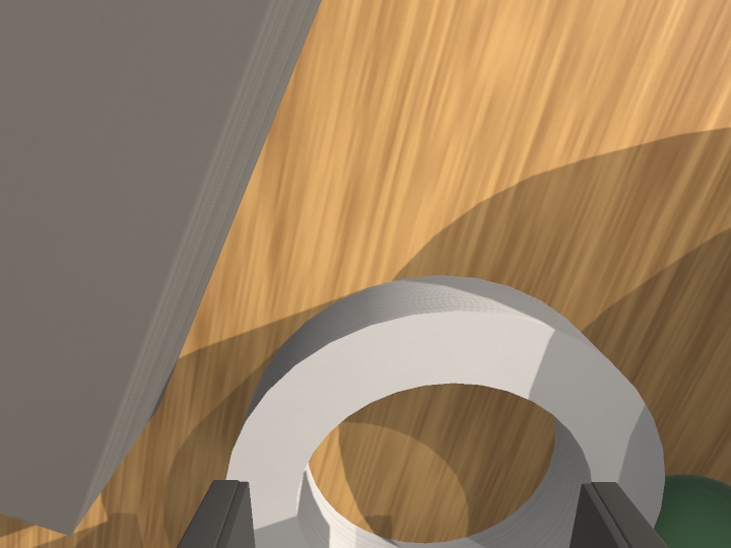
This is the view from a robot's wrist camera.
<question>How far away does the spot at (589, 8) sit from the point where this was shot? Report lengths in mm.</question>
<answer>Approximately 105 millimeters.</answer>
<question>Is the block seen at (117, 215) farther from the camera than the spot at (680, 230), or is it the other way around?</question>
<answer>I'd go with the spot at (680, 230).</answer>
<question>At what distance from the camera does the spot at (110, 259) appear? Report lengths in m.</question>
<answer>I'd say 0.077 meters.</answer>
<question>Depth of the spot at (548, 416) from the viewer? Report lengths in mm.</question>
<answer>The camera is 140 millimeters from the spot at (548, 416).</answer>
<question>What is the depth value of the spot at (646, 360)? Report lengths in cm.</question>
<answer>13.4 centimeters or so.</answer>
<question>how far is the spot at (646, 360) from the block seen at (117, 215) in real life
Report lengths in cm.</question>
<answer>Around 13.8 centimeters.</answer>
